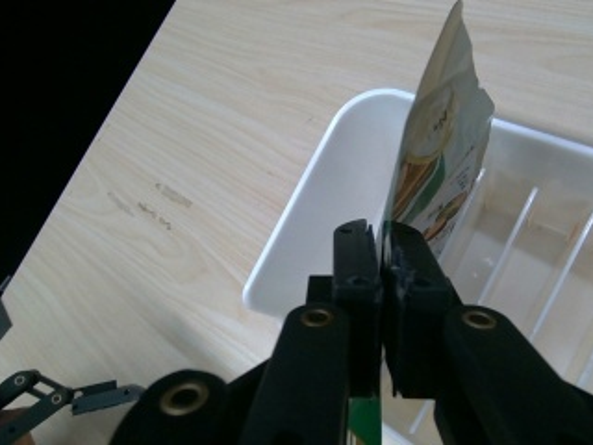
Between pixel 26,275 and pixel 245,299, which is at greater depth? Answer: Pixel 26,275.
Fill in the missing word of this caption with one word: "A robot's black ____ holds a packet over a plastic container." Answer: Gripper
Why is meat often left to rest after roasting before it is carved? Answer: Resting helps the meat hold on to its juices when it is cut.
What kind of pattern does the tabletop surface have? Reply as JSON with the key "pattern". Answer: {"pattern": "wood grain"}
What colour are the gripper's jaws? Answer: Black
